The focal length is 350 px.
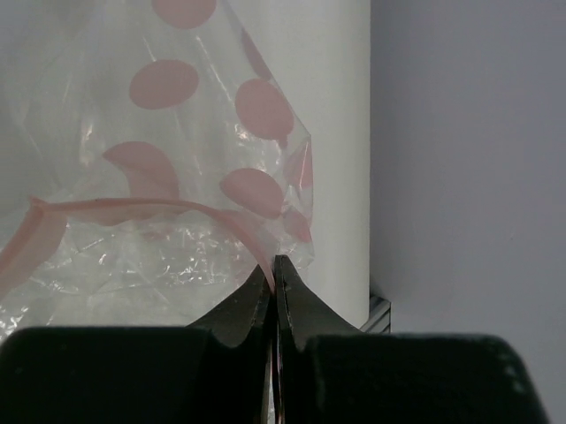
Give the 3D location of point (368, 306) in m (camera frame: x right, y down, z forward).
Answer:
(0.118, 0.127, 0.476)

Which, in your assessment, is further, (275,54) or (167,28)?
(275,54)

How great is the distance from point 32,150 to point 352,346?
196mm

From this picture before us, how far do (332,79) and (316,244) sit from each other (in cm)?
16.2

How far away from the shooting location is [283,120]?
285 mm

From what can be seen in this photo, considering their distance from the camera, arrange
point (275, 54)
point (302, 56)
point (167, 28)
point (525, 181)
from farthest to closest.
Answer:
point (525, 181)
point (302, 56)
point (275, 54)
point (167, 28)

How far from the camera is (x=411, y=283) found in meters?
0.47

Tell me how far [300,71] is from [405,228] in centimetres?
24.9

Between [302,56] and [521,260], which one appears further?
[521,260]

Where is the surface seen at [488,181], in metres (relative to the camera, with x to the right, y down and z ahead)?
(0.212, -0.035, 0.355)

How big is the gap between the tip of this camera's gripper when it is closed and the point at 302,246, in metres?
0.18

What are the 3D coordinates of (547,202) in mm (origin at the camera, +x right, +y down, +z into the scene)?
(252, -12, 325)

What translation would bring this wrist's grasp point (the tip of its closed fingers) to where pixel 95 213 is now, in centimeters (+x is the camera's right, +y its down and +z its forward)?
(-10.3, -2.1, 4.6)

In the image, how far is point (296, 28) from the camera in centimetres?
27.9

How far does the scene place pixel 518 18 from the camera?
11.55 inches

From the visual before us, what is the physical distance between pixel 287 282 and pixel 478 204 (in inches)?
13.17

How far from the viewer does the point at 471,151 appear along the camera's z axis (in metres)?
0.36

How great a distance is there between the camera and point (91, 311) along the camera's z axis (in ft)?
0.65

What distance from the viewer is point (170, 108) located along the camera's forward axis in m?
0.22

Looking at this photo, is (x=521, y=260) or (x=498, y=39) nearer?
(x=498, y=39)

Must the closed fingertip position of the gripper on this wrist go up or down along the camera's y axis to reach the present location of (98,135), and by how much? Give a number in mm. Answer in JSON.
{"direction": "up", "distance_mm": 65}

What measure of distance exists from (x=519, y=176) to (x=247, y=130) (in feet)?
0.88

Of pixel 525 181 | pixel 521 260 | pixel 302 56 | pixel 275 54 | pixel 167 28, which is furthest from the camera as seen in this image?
pixel 521 260

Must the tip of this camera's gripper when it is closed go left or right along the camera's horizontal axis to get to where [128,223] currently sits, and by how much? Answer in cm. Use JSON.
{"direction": "left", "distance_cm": 9.0}

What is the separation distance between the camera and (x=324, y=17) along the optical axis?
11.74 inches

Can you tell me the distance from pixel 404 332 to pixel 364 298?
0.344 ft

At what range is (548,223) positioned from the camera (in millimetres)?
330
